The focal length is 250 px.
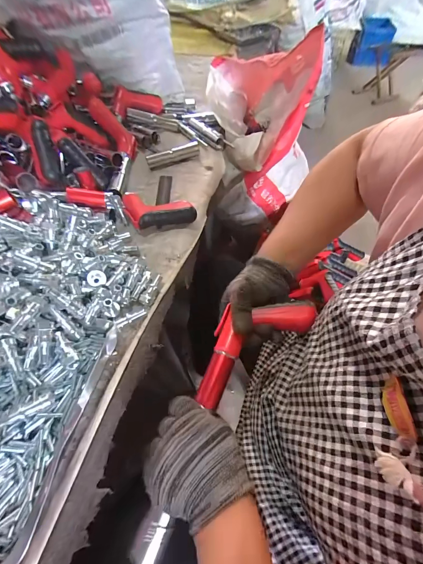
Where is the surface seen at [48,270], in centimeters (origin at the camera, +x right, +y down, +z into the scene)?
(-21.3, -1.0, 35.7)

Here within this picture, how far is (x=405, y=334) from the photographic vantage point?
0.136 meters

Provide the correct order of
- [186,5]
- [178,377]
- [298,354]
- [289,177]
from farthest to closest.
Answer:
1. [186,5]
2. [178,377]
3. [289,177]
4. [298,354]

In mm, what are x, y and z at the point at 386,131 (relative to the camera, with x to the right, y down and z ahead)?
(203, -169, 292)

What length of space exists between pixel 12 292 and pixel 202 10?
1.676 m

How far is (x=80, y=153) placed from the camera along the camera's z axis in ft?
1.792

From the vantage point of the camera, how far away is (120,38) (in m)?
0.668

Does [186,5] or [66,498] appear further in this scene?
[186,5]

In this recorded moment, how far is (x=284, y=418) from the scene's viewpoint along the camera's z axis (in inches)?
10.06

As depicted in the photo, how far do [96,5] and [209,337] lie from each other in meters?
0.932

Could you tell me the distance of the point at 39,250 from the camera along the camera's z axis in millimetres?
379

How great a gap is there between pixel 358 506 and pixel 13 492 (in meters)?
0.327

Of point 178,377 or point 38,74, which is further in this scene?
point 178,377

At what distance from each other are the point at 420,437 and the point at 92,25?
907 millimetres

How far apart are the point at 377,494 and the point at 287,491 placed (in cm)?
22.0

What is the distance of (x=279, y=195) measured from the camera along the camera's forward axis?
784 mm

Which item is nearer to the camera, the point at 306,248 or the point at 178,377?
the point at 306,248

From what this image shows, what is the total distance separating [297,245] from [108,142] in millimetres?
568

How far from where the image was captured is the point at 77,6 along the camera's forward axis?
0.607 metres

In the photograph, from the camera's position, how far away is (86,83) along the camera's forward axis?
704 millimetres

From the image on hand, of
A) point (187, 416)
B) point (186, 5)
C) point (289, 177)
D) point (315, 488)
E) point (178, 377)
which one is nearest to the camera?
point (315, 488)

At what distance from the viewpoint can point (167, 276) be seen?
429 mm

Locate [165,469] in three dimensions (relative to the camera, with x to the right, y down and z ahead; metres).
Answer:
(-0.040, 0.172, 0.219)
